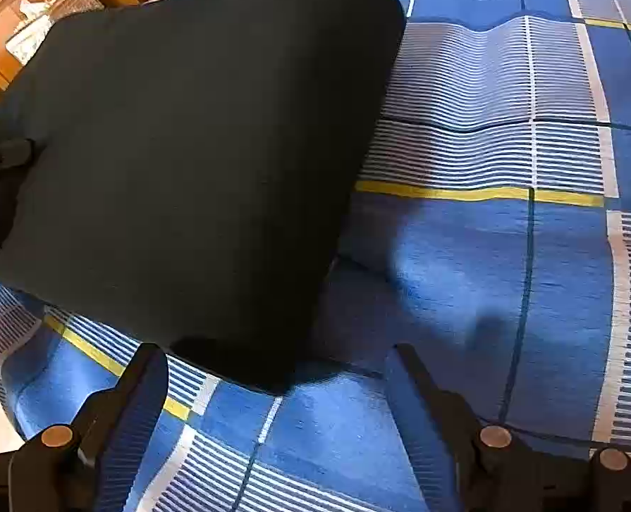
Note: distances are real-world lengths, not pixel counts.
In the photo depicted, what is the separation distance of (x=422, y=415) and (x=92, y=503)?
0.07m

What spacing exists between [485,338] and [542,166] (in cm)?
8.8

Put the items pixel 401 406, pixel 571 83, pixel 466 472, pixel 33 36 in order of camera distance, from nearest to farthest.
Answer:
pixel 466 472, pixel 401 406, pixel 571 83, pixel 33 36

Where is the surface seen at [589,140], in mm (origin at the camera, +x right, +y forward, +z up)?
(137, 178, 54)

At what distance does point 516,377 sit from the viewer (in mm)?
146

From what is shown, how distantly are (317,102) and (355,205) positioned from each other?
0.06m

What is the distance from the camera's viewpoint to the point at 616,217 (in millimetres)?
156

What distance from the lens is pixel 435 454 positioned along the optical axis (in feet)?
0.27

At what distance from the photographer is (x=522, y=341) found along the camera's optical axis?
0.15 m

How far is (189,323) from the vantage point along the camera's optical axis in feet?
0.49

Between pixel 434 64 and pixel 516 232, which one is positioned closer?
pixel 516 232

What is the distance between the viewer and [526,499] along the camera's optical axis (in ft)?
0.20

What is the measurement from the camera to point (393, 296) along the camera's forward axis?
185 millimetres

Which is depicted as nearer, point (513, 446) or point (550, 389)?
point (513, 446)

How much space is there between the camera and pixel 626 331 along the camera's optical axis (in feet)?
0.44

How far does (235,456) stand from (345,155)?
0.13 meters

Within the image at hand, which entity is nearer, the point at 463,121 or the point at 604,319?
the point at 604,319

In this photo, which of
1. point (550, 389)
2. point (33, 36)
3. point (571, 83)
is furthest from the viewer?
point (33, 36)

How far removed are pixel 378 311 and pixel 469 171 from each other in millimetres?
83

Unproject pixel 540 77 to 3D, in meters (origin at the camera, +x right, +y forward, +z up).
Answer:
(0.130, 0.207, 0.098)

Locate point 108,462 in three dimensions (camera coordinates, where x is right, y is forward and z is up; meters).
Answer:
(-0.040, 0.071, -0.041)

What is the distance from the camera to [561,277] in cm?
15.7

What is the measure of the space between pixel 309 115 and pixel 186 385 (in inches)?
5.07
